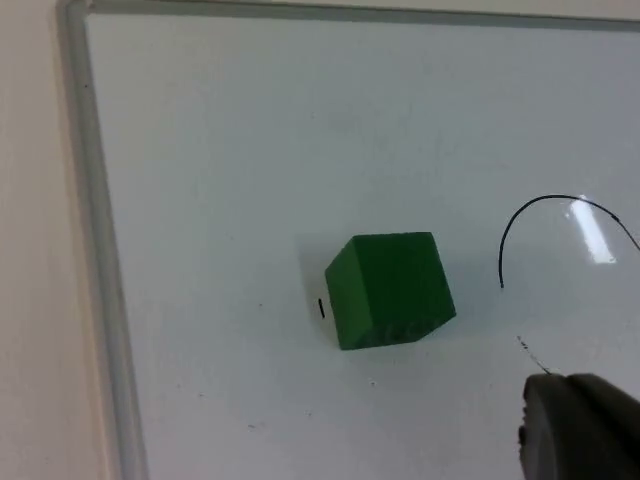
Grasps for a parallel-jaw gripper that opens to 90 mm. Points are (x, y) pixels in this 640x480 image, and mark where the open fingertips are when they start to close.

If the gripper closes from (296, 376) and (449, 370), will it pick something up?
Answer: No

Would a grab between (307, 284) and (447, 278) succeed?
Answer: Yes

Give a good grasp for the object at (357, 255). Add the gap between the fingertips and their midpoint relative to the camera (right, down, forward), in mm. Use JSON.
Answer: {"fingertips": [[342, 240], [426, 358]], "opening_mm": 82, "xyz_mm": [34, 27, 349]}

